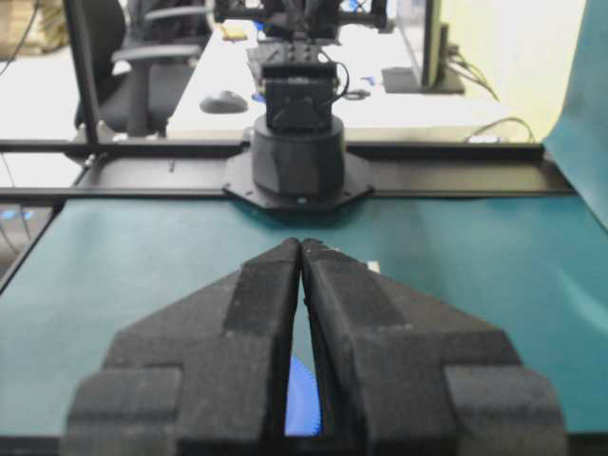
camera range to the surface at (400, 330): 4 inches
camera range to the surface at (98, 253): 26 inches
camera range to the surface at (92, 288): 24 inches
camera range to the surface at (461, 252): 26 inches
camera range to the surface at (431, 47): 47 inches
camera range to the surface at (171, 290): 24 inches
